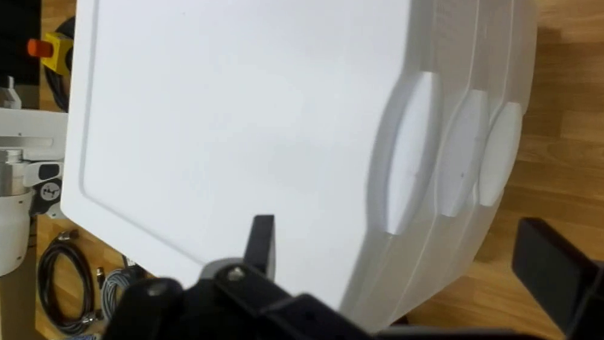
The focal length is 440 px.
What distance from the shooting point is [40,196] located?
0.907 m

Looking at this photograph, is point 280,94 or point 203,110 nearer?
point 280,94

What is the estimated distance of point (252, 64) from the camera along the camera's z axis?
0.937 feet

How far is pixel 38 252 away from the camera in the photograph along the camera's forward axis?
124.0cm

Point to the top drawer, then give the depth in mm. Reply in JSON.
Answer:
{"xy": [411, 155], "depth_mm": 229}

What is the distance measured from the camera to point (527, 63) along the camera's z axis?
14.34 inches

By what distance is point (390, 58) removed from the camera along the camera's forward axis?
221 mm

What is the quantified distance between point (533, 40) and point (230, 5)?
25.4cm

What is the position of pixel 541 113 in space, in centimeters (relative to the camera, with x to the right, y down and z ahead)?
(23.7, -5.6, 43.3)

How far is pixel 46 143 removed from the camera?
0.699 meters

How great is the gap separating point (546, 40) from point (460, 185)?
0.766ft

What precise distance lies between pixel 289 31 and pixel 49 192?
2.747 ft

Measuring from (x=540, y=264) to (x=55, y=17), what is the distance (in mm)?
1261

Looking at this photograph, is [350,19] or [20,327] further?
[20,327]

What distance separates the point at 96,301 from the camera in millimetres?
1034

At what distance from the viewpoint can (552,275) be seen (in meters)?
0.132

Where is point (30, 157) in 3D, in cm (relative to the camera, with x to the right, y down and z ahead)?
(-41.1, -1.9, 68.4)

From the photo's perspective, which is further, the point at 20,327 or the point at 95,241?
the point at 20,327
